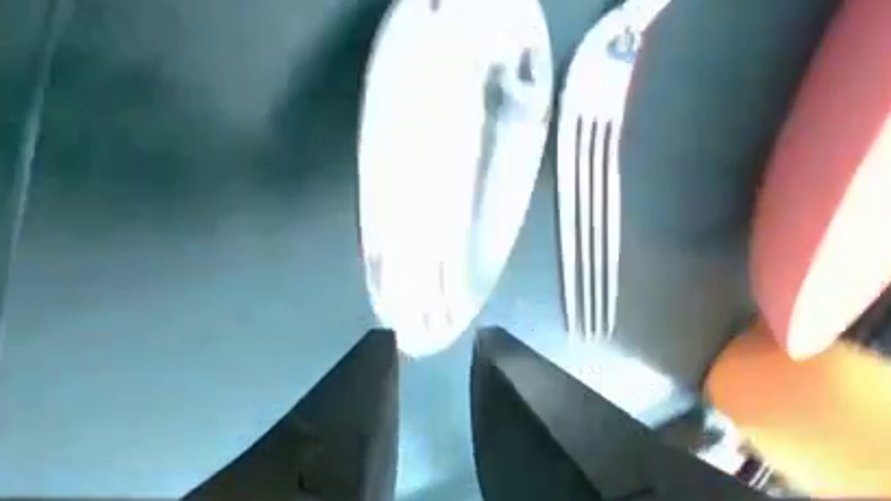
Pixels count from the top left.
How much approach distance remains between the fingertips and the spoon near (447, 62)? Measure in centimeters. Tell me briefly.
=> About 2.3cm, forward only.
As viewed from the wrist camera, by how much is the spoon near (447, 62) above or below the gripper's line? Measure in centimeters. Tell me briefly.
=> Estimate: 4.2cm up.
